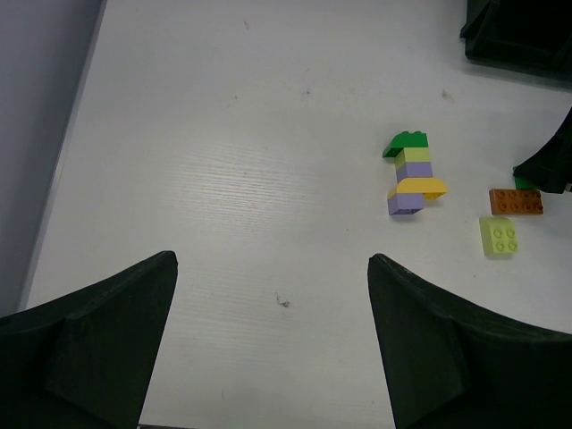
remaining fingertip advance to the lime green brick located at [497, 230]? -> 17.4 cm
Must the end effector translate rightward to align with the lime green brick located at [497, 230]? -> yes
